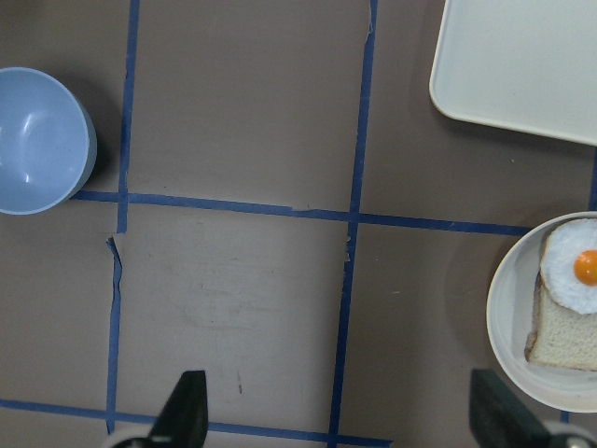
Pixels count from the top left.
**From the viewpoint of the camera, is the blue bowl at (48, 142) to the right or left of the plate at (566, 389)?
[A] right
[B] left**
[B] left

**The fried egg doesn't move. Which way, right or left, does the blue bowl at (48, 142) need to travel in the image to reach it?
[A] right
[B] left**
[A] right

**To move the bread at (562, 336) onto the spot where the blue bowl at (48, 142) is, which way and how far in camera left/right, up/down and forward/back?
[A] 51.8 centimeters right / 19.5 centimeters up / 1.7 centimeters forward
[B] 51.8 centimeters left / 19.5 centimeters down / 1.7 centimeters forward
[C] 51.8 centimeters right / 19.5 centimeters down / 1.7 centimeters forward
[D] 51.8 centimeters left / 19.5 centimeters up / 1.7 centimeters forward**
[D] 51.8 centimeters left / 19.5 centimeters up / 1.7 centimeters forward

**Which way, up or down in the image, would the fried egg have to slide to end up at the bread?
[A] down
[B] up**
[A] down

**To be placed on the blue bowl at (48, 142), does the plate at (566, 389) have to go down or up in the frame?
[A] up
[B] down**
[A] up

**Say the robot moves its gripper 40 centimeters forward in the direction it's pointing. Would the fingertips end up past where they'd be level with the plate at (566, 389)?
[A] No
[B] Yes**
[B] Yes

